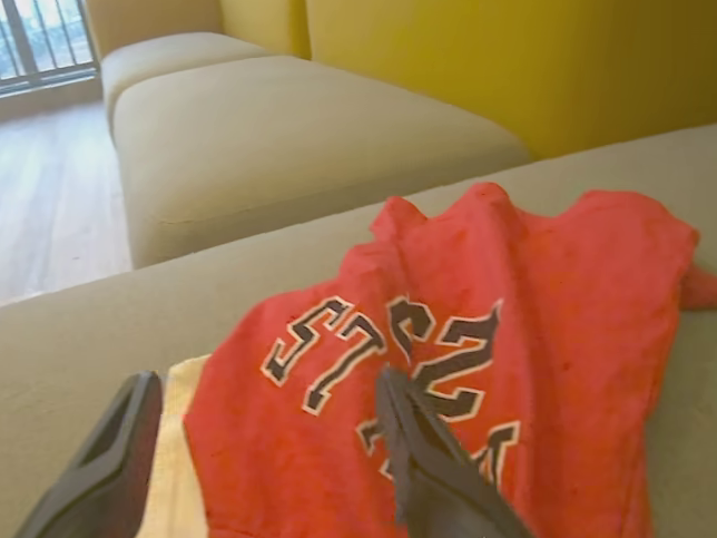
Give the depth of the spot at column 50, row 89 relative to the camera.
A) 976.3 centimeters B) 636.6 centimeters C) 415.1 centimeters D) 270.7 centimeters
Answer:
D
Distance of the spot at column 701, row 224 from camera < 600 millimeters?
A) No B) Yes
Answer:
B
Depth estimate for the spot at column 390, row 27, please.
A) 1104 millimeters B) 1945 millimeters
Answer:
A
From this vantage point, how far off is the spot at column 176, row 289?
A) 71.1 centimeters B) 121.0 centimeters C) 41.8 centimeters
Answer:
C
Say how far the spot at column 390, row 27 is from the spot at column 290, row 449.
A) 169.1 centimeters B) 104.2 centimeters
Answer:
B
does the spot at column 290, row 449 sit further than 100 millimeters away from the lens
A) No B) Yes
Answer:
B
